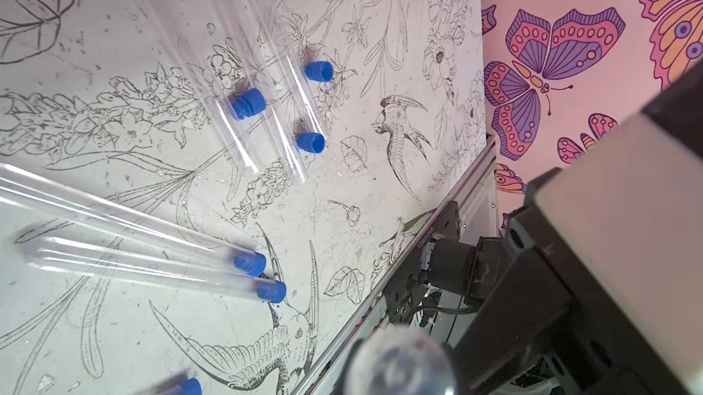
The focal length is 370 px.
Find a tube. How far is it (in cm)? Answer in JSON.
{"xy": [67, 256], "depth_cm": 18.2}
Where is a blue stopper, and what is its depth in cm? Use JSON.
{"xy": [312, 142], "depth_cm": 29.4}
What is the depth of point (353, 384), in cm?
7.2
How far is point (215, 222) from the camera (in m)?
0.252
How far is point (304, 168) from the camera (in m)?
0.312
